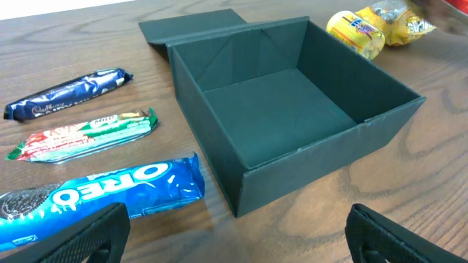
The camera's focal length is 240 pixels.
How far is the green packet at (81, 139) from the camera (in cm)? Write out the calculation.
Real span ≈ 3.5 cm
Opposite edges: (77, 123), (85, 155)
Apparent span = √((85 − 77)² + (155 − 123)²) = 33 px
Distance = focal length × real span ÷ apparent span = 240 × 3.5 ÷ 33 = 25.5 cm
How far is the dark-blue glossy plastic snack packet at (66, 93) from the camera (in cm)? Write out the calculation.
Real span ≈ 2.7 cm
Opposite edges: (63, 83), (71, 105)
Apparent span = √((71 − 63)² + (105 − 83)²) = 23 px
Distance = focal length × real span ÷ apparent span = 240 × 2.7 ÷ 23 = 28.2 cm
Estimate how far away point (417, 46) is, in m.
0.460
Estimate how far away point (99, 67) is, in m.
0.356
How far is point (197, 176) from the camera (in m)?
0.211
